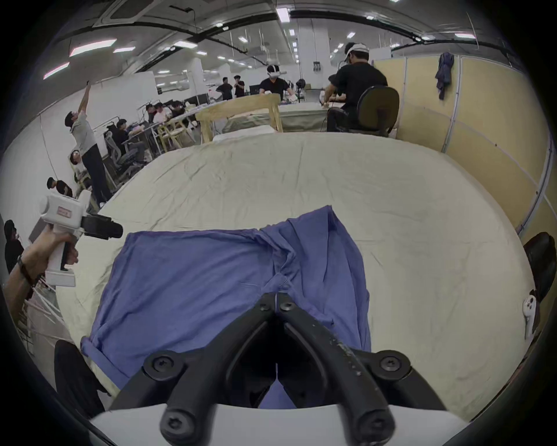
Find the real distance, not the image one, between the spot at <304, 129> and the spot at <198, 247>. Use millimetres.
Looks like 1769 mm.

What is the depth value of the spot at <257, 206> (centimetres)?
Its depth is about 37.0 cm.

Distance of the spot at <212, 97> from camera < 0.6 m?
No

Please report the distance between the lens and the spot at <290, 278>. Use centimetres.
Looks like 22.8 cm.

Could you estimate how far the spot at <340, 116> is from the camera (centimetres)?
Roughly 117.5 cm from the viewpoint.

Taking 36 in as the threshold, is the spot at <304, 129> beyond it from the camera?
Yes

